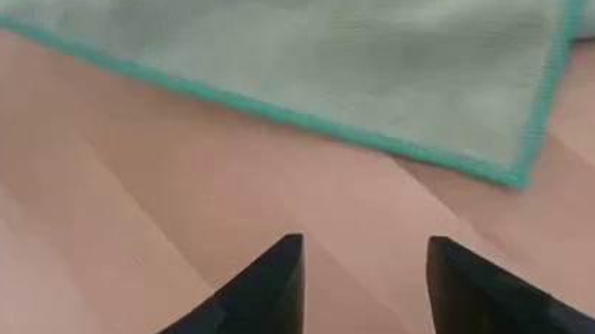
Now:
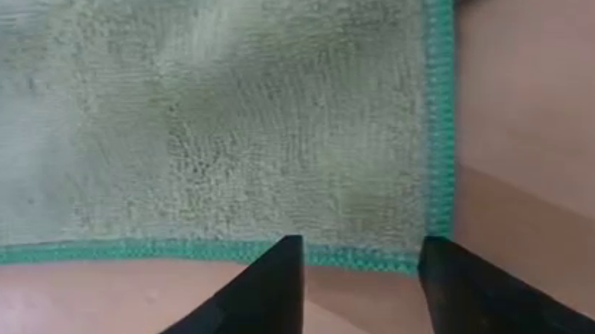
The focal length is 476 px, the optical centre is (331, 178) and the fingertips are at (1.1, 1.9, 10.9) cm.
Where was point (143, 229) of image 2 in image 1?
[324, 113]
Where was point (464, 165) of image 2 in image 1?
[547, 130]
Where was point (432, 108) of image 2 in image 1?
[540, 89]
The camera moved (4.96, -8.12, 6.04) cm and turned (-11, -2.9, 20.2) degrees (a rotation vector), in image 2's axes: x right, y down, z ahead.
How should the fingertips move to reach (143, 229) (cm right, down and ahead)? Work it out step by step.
Match in image 1: (324, 113)
Lens distortion: small
Without the rotation = (324, 113) rotated by (11, 2.9, -20.2) degrees = (308, 21)
Shift in y = 21 - 229 = -208 px
Pixels from centre = 21 - 178 = -157 px
Depth = (focal length × move down - pixels from centre × move ahead) / shift = (476 × (-8.12) - (-157) × 6.04) / (-208) = (-3865.12 - (-948.28)) / (-208) = -2916.84 / (-208) = 14.0 cm
Right of the camera = (x - centre x) × depth / focal length = (143 - 331) × 14.0 / 476 = -5.5 cm
Down from the camera = (y - centre y) × depth / focal length = (229 - 178) × 14.0 / 476 = 1.5 cm
From the fingertips = (right, down, depth) - fingertips = (-5.5, 1.5, 14.0) - (1.1, 1.9, 10.9) = (-6.6, -0.4, 3.1) cm
Between the fingers? no
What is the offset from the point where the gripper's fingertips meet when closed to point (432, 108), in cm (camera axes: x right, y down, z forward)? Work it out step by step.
Match in image 1: (540, 89)
Lens distortion: small
Without the rotation = (540, 89) rotated by (11, 2.9, -20.2) degrees = (520, -92)
Shift in y = -92 - 108 = -200 px
Pixels from centre = -92 - 178 = -270 px
Depth = (focal length × move down - pixels from centre × move ahead) / shift = (476 × (-8.12) - (-270) × 6.04) / (-200) = (-3865.12 - (-1630.8)) / (-200) = -2234.32 / (-200) = 11.2 cm
Right of the camera = (x - centre x) × depth / focal length = (432 - 331) × 11.2 / 476 = 2.4 cm
Down from the camera = (y - centre y) × depth / focal length = (108 - 178) × 11.2 / 476 = -1.6 cm
From the fingertips = (right, down, depth) - fingertips = (2.4, -1.6, 11.2) - (1.1, 1.9, 10.9) = (1.3, -3.5, 0.3) cm
Between the fingers? no
